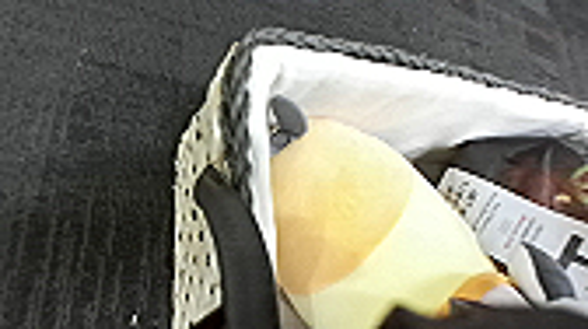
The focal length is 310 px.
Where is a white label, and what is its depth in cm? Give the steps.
Pixel: (509, 222)
Edges: (503, 261), (531, 204)
Size in pixels = √((531 - 503)² + (261 - 204)²) = 64 px
Physical size ≈ 5.7 cm
Depth = focal length × physical size / size in pixels = 310 × 5.7 / 64 = 27.6 cm
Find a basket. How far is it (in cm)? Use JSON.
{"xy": [470, 106], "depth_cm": 24.2}
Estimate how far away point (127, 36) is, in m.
0.291
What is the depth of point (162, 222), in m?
0.273
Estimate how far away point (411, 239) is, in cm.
19.7
